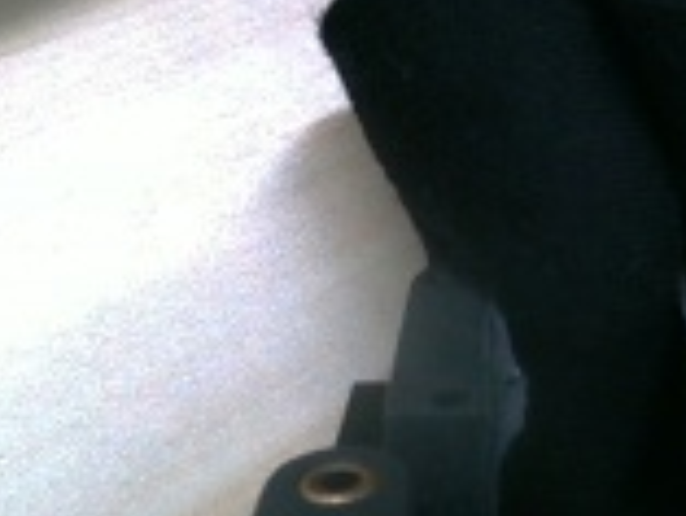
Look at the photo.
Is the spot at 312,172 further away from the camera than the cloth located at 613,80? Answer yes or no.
yes

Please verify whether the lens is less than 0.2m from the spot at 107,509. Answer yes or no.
yes

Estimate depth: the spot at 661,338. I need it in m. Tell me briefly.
About 0.085m.

